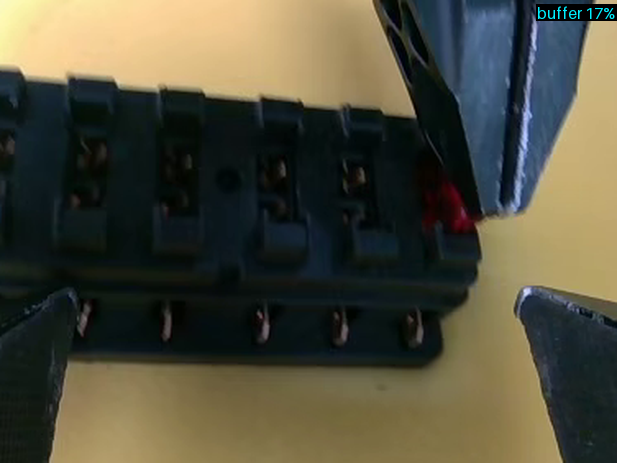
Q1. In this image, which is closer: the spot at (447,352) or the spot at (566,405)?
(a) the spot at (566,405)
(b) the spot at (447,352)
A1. a

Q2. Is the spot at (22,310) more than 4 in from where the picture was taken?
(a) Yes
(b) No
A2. b

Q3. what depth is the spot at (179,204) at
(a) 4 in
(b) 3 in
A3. a

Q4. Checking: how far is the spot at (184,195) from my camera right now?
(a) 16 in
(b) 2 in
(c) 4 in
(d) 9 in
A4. c

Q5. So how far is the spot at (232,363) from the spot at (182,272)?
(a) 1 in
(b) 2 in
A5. a

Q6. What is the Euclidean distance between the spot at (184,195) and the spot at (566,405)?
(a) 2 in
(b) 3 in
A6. b

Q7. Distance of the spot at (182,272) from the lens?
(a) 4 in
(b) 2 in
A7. a

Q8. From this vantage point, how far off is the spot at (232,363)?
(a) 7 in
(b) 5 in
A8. b

